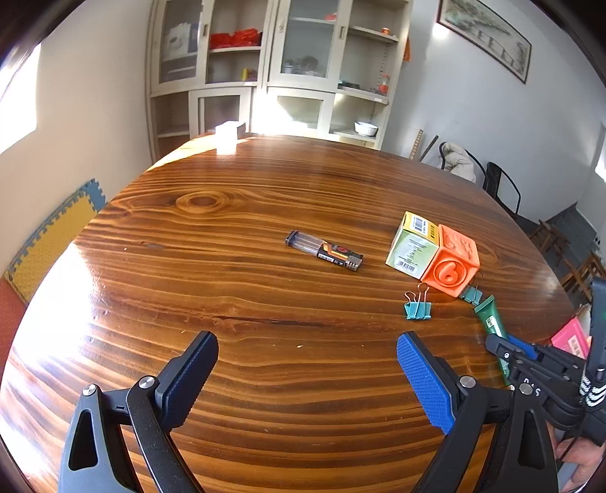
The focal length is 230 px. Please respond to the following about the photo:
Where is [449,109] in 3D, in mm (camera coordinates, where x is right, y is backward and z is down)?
(1254, -1426, -1391)

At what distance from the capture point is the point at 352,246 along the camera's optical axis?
0.885 ft

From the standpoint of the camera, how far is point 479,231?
372 mm

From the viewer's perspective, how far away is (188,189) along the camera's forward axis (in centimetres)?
32.4

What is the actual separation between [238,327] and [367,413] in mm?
118

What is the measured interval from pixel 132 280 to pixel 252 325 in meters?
0.138

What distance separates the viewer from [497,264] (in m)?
0.301

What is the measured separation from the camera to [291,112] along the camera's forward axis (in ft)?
4.247

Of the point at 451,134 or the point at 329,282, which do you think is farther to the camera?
the point at 451,134

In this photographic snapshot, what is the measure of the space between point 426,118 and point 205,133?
1859mm

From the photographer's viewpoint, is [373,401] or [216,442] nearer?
[216,442]

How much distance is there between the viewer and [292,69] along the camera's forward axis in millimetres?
1088

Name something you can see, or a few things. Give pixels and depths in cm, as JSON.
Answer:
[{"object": "wooden table", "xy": [265, 190], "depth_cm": 34.1}]

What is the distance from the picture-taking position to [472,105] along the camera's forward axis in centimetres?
134.8

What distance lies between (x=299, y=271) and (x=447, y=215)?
33.5 centimetres

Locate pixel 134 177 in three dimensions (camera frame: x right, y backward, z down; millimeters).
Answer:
(-1170, -1175, -609)

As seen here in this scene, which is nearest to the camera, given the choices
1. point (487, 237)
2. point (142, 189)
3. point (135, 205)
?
point (135, 205)

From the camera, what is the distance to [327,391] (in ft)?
0.491
